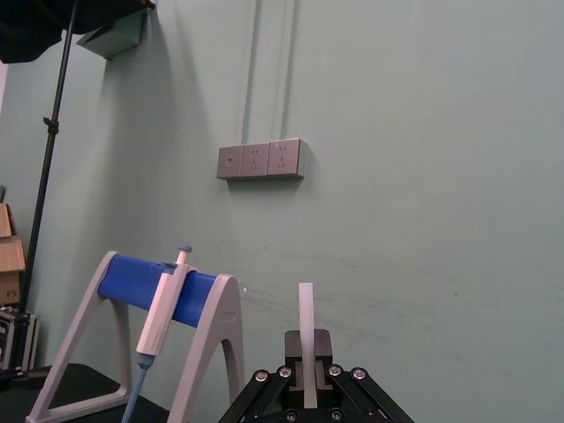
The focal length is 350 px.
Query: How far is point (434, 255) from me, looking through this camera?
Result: 65.4 centimeters
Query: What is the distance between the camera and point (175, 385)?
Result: 98.7 centimeters
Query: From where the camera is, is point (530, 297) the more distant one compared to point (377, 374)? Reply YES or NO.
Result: NO
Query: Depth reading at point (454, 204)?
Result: 64.5 centimeters
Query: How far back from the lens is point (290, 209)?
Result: 84.9 centimeters
